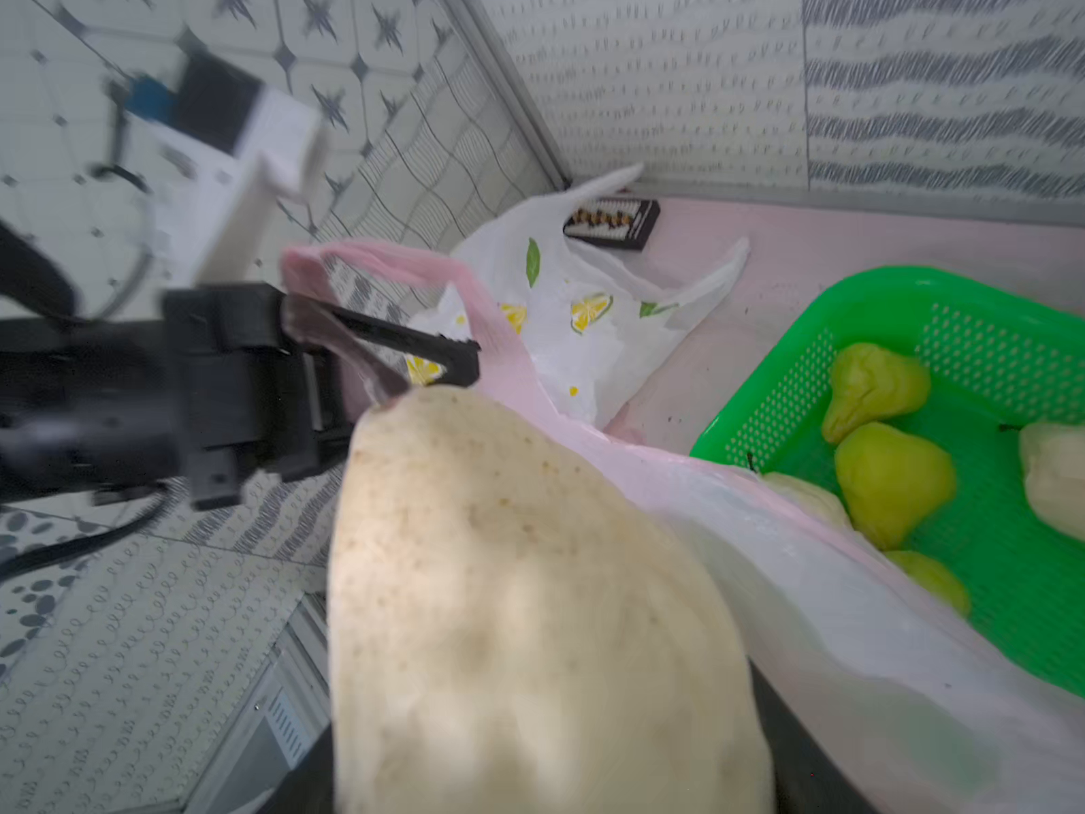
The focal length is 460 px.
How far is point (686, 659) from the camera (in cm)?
6.6
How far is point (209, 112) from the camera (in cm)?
15.9
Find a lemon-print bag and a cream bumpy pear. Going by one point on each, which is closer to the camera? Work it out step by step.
Lemon-print bag: at (602, 327), depth ≈ 50.1 cm
Cream bumpy pear: at (461, 727), depth ≈ 5.6 cm
Depths: 5.6 < 50.1
Closer to the camera: cream bumpy pear
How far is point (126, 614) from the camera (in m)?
0.501
